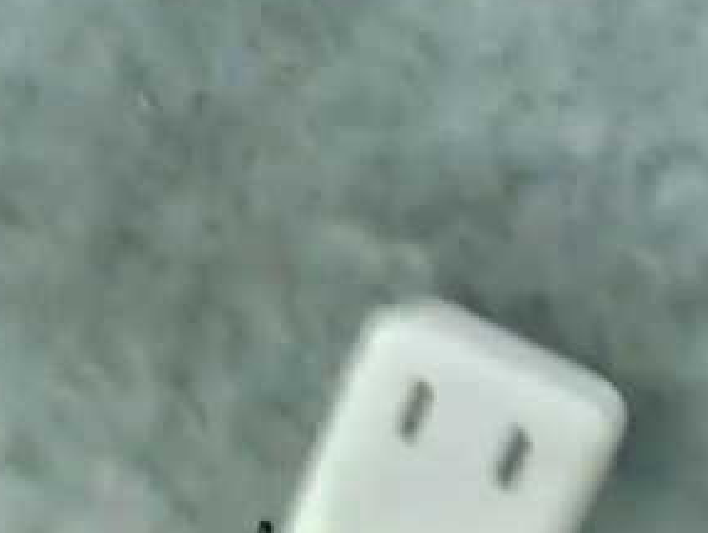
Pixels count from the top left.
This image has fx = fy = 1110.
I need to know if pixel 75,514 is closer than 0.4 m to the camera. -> Yes
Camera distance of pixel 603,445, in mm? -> Approximately 127 mm
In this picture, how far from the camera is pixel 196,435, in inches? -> Approximately 6.0 in
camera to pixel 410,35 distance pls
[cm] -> Approximately 14.6 cm
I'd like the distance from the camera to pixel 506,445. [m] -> Approximately 0.128 m
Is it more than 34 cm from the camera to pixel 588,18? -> No
